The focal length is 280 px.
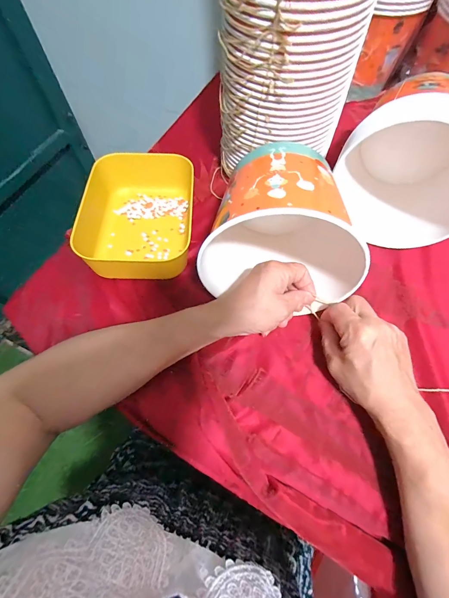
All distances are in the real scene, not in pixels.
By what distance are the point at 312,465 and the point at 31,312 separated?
0.370m

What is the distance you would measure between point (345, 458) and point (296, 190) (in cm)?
26.6

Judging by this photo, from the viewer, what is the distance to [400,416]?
0.832 feet

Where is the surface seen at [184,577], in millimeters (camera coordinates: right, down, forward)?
(-31, 219, 223)

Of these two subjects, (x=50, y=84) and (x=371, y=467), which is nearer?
(x=371, y=467)

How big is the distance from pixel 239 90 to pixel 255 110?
0.094 feet

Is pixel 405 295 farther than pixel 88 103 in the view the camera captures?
No

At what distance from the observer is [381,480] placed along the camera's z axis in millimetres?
282

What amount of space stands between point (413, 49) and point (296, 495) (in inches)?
28.77

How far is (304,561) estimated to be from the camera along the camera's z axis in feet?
1.441

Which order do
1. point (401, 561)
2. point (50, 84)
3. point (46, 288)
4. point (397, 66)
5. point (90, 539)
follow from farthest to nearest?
1. point (50, 84)
2. point (397, 66)
3. point (46, 288)
4. point (401, 561)
5. point (90, 539)

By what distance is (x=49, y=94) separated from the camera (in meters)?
1.045

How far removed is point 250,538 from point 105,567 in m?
0.163

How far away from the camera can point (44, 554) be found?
0.189 meters

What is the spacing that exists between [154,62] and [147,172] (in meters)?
1.252

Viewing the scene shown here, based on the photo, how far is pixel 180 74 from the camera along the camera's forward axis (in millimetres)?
1387

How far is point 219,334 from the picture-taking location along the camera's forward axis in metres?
0.293

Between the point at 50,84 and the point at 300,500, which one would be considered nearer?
the point at 300,500

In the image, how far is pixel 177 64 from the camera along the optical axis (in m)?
1.355

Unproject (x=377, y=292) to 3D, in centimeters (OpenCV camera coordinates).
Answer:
(19.6, -0.8, 36.6)

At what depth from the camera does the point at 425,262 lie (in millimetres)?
395

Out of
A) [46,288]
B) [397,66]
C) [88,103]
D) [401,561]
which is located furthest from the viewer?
[88,103]

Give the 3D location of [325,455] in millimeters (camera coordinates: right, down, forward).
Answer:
(101, 157, 286)
